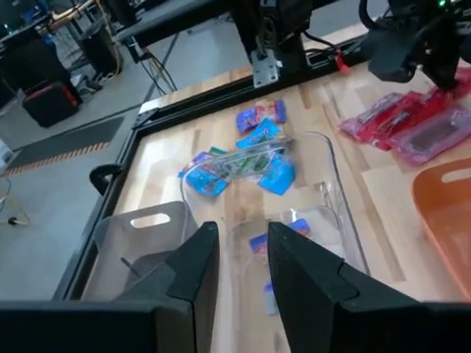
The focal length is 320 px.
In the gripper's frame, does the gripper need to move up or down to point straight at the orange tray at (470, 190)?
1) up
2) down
2
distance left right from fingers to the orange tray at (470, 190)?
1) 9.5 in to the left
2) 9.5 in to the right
2
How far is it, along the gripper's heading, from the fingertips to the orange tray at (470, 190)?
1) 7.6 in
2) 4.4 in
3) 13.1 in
1
